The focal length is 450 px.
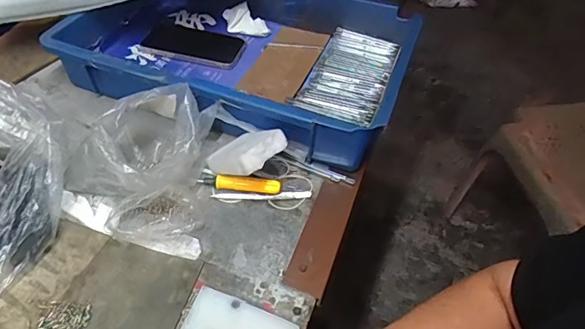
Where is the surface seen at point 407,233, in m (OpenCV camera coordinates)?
(0.296, 0.177, 1.190)

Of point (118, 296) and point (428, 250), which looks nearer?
point (118, 296)

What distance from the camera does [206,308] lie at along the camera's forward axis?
38.7cm

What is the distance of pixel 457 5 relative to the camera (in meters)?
1.786

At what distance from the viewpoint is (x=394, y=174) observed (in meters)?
1.416

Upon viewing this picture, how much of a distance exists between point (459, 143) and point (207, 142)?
3.518ft

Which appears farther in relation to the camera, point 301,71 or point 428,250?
point 428,250

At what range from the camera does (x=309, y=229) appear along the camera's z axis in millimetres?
458

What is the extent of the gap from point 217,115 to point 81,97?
8.04 inches

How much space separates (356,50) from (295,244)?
0.326 meters

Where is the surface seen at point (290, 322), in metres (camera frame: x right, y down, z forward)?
(-0.002, 0.134, 0.384)

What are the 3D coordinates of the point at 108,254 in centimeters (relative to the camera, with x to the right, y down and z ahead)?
(-17.7, 8.6, 41.9)

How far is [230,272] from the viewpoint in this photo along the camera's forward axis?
42.0cm

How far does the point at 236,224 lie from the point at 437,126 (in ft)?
3.617

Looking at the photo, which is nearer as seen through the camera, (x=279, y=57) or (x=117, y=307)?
(x=117, y=307)

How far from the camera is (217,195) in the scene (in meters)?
0.474

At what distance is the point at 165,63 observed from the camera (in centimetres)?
60.9

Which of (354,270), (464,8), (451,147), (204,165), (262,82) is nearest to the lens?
(204,165)

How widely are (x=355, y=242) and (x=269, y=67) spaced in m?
0.679

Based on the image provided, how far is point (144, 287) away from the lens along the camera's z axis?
1.316 ft

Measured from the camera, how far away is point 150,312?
385mm

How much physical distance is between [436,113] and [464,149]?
20.2 cm

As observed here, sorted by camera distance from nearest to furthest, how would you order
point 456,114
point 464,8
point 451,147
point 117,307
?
point 117,307 < point 451,147 < point 456,114 < point 464,8
